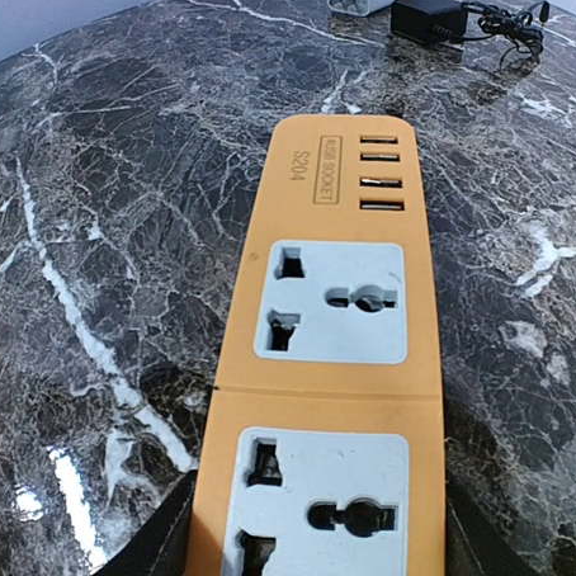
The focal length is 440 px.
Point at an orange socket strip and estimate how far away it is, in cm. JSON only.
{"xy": [343, 182], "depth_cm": 12.6}
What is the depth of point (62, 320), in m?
0.14
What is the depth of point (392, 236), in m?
0.11
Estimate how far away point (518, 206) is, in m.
0.17
